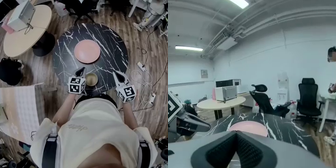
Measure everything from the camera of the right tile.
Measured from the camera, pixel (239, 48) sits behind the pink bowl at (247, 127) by 2.6 metres.
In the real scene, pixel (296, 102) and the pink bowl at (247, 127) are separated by 1.8 metres, point to point.
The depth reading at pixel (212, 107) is 0.9 metres.
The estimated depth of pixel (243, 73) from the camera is 3.0 metres.
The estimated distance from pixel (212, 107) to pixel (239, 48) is 2.9 metres.
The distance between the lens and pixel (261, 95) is 1.1 metres.
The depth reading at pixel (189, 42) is 2.4 metres.
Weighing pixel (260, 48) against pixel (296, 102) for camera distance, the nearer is pixel (296, 102).
